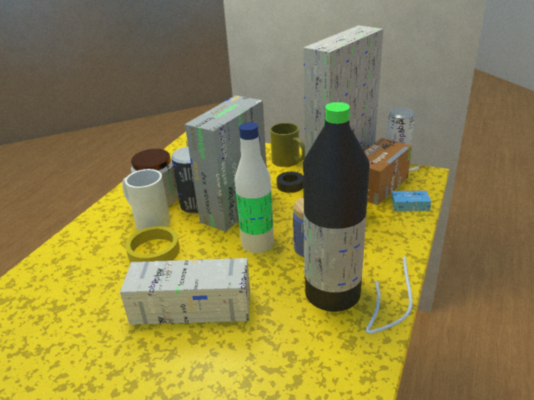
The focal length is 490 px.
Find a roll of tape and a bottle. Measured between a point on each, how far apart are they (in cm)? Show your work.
Roll of tape: at (149, 236), depth ≈ 91.3 cm
Bottle: at (335, 213), depth ≈ 64.4 cm
Offset across the image ≈ 31.1 cm
Depth offset = 91.3 − 64.4 = 26.9 cm
Total distance = √(offset across the image² + depth offset²) = √(31.1² + 26.9²) = 41.1 cm
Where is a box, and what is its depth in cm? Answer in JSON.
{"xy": [386, 168], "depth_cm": 95.1}
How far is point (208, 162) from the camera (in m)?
0.86
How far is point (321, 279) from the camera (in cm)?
71.3
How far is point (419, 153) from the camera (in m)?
1.41
